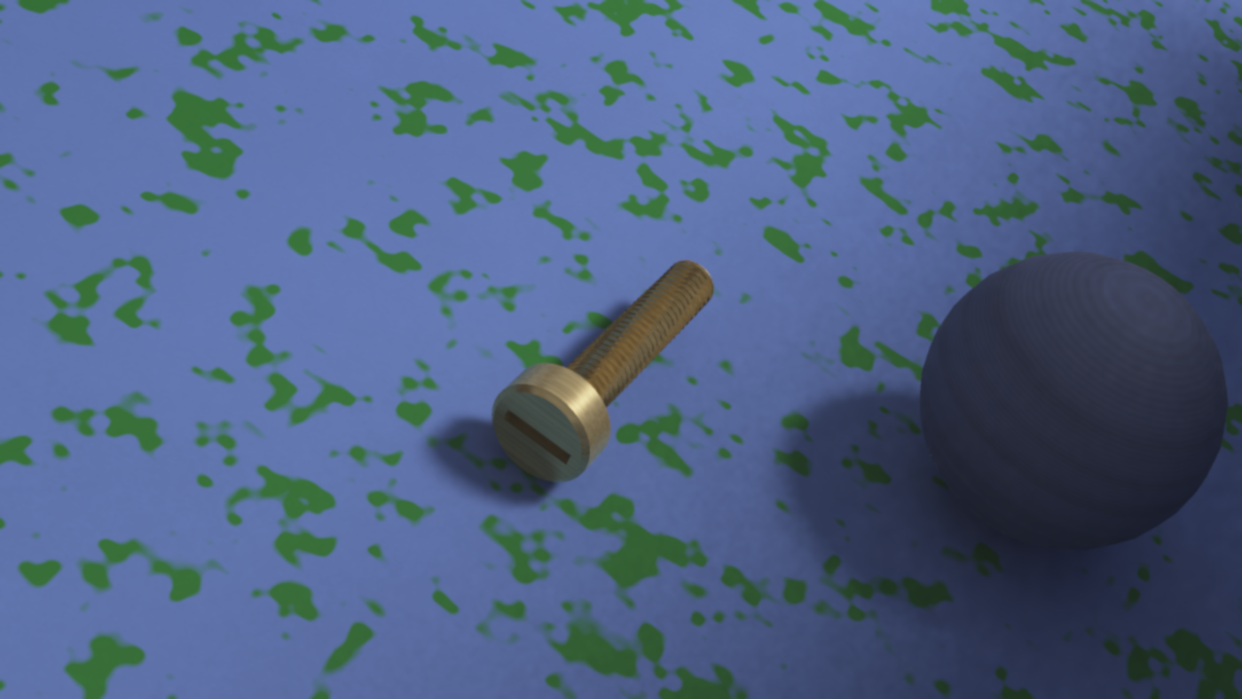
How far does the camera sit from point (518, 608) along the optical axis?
0.712ft

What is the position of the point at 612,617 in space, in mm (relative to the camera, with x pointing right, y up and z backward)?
(-1, -34, -221)

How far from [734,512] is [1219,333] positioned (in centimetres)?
12.0

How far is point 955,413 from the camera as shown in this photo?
23.8 cm

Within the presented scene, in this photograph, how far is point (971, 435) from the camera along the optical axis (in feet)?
0.776

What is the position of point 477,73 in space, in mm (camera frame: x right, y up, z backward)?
(-24, 46, -288)

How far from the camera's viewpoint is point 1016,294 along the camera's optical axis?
0.780 feet

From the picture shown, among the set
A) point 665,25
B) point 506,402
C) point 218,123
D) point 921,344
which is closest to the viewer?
point 506,402

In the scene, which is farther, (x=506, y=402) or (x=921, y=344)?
(x=921, y=344)

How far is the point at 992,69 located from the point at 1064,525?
13.9cm

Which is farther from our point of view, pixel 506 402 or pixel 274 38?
pixel 274 38

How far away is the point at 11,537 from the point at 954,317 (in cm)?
12.9

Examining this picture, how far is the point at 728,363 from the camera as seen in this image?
0.261 metres

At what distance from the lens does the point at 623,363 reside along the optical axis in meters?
0.238

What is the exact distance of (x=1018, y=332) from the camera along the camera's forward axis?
0.766 ft

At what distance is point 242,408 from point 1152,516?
0.405ft

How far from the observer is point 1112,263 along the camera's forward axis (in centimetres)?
24.1
